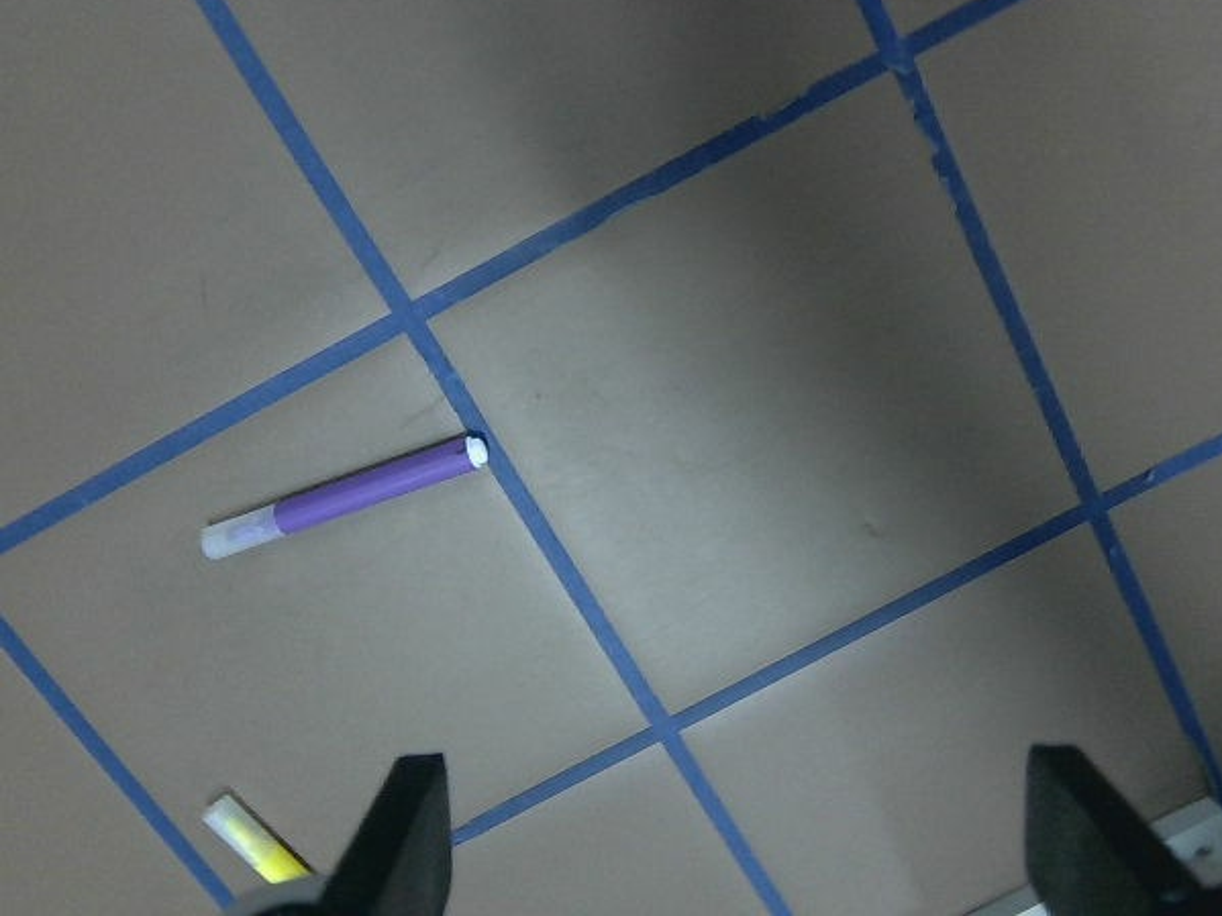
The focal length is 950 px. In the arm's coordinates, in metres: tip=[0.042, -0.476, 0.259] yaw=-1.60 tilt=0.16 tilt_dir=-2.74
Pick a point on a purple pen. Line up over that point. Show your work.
Purple pen: pixel (460, 455)
Spot straight below the gripper: (647, 400)
Error right in the image ≈ -0.084 m
Error up in the image ≈ -0.019 m
Image right, in the arm's axes = (cos(yaw), sin(yaw)) = (cos(-1.60), sin(-1.60)) = (-0.029, -1.000)
Image up, in the arm's axes = (-sin(yaw), cos(yaw)) = (1.000, -0.029)
Move = error right × image right + error up × image up = -0.084 × (-0.029, -1.000) + (-0.019) × (1.000, -0.029) = (-0.017, 0.085) m
Goal = tip + move = (0.042, -0.476) + (-0.017, 0.085) = (0.025, -0.391) m
Length of the move = √((-0.017)² + 0.085²) = 0.087 m
Lined up before the move (within 0.02 m)? 0.087 ≥ 0.02, so no
